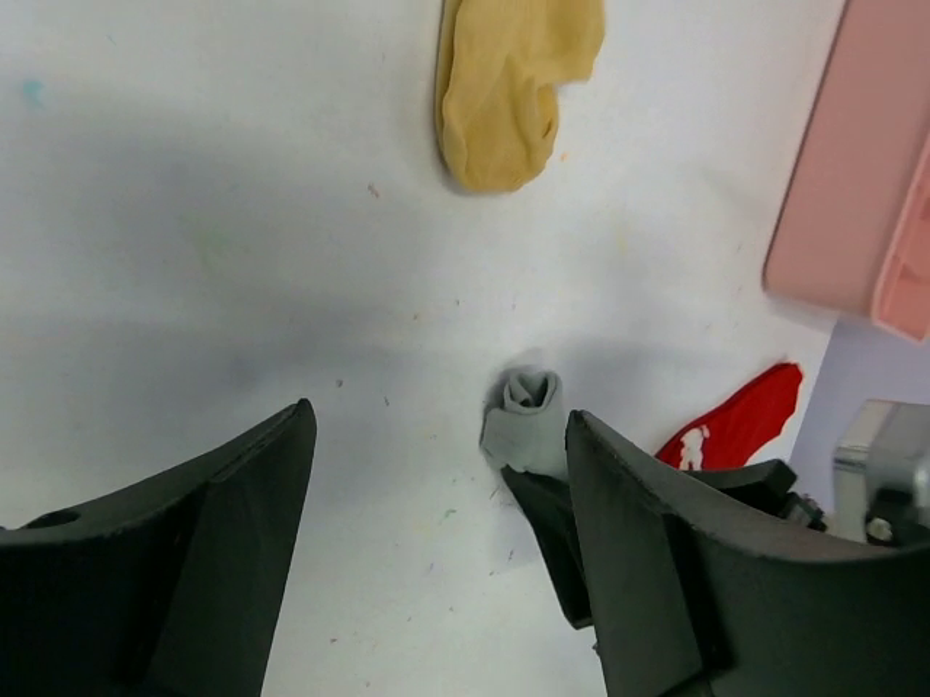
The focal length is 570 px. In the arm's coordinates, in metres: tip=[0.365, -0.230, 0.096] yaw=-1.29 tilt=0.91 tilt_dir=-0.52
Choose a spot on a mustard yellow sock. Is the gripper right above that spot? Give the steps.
Mustard yellow sock: at (509, 51)
Where the gripper would land: (292, 348)
Error right in the image ≈ 0.087 m
Error up in the image ≈ 0.108 m
Image right, in the arm's axes = (cos(yaw), sin(yaw)) = (cos(-1.29), sin(-1.29)) = (0.277, -0.961)
Image up, in the arm's axes = (-sin(yaw), cos(yaw)) = (0.961, 0.277)
Move = error right × image right + error up × image up = 0.087 × (0.277, -0.961) + 0.108 × (0.961, 0.277) = (0.128, -0.054) m
Goal = tip + move = (0.365, -0.230) + (0.128, -0.054) = (0.493, -0.284) m
Length of the move = √(0.128² + (-0.054)²) = 0.139 m
Lined up (within 0.02 m)? 0.139 ≥ 0.02, so no
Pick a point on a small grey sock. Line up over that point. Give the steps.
Small grey sock: at (525, 429)
Where the gripper would land: (292, 348)
Error right in the image ≈ 0.105 m
Error up in the image ≈ -0.056 m
Image right, in the arm's axes = (cos(yaw), sin(yaw)) = (cos(-1.29), sin(-1.29)) = (0.277, -0.961)
Image up, in the arm's axes = (-sin(yaw), cos(yaw)) = (0.961, 0.277)
Move = error right × image right + error up × image up = 0.105 × (0.277, -0.961) + (-0.056) × (0.961, 0.277) = (-0.025, -0.116) m
Goal = tip + move = (0.365, -0.230) + (-0.025, -0.116) = (0.340, -0.346) m
Length of the move = √((-0.025)² + (-0.116)²) = 0.119 m
Lined up already (within 0.02 m)? 0.119 ≥ 0.02, so no
